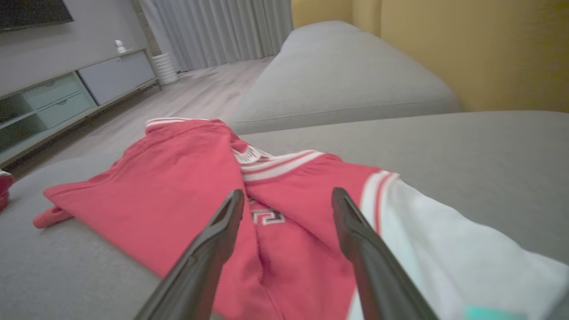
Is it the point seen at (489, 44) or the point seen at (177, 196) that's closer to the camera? The point seen at (177, 196).
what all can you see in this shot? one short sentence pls there's red and white clothing, a grey cushioned seat with a yellow back, a low cabinet, a grey curtain, part of a dark screen and two dark gripper fingers.
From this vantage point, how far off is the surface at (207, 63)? 352.2 centimeters.
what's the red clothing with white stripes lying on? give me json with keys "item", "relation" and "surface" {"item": "red clothing with white stripes", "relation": "on", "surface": "grey sofa"}
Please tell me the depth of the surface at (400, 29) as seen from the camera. 89.5 centimeters.
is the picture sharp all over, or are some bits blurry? it's a bit soft overall, and the stuff closest to the camera at the bottom right is blurry.
